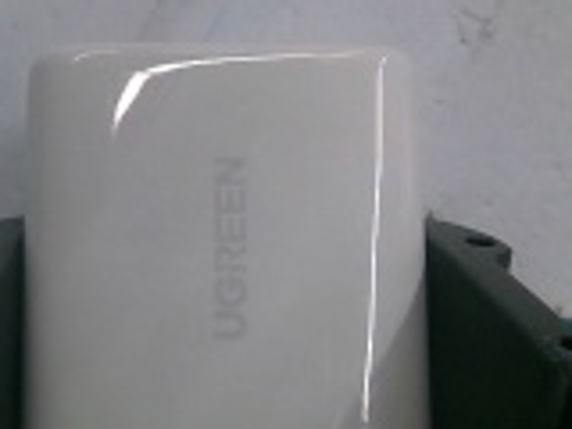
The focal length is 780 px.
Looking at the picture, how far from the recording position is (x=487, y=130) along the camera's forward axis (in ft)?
0.407

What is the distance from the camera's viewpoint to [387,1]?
0.125 m

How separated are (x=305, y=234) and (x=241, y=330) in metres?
0.012

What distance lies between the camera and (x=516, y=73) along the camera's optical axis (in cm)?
12.7

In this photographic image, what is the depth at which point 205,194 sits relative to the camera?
7.9 centimetres

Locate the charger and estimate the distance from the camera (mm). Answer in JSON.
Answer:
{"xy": [223, 259], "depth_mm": 79}

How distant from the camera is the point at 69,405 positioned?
3.07 inches

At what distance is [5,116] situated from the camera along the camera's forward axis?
0.363 ft

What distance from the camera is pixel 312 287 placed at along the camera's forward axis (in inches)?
3.16

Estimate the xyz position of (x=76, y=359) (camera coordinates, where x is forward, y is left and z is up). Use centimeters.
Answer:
(7.8, 2.2, -1.5)

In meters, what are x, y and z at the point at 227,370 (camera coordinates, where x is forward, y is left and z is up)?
(0.079, 0.006, -0.016)

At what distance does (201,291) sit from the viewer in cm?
7.9

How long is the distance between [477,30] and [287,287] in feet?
0.214
